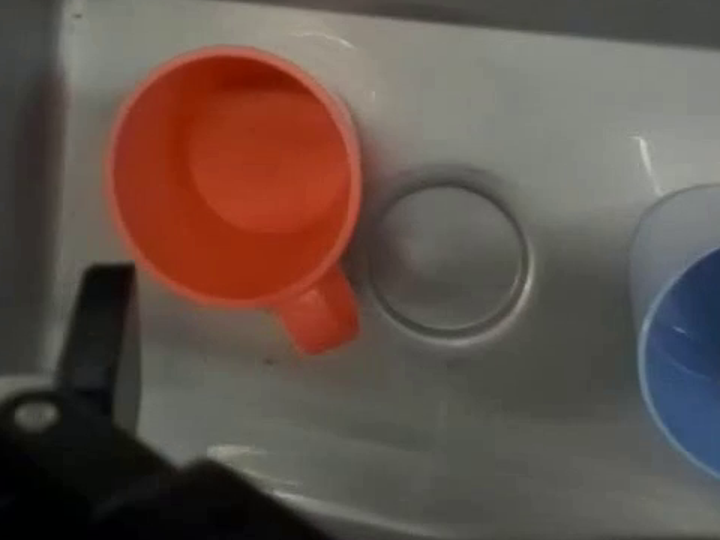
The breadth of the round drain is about 4.0 centimetres.
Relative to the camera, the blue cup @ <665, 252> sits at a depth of 22.2 centimetres.
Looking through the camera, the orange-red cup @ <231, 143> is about 28.3 centimetres away.
